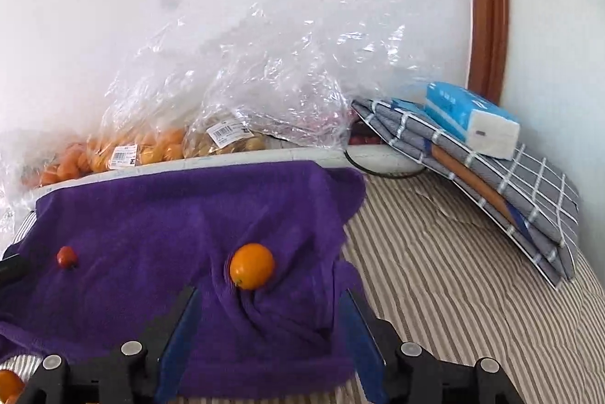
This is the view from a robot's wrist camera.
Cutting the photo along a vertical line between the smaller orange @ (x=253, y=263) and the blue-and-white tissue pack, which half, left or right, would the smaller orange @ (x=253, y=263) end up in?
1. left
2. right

1. left

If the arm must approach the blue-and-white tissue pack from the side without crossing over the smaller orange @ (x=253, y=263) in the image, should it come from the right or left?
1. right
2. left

1. right

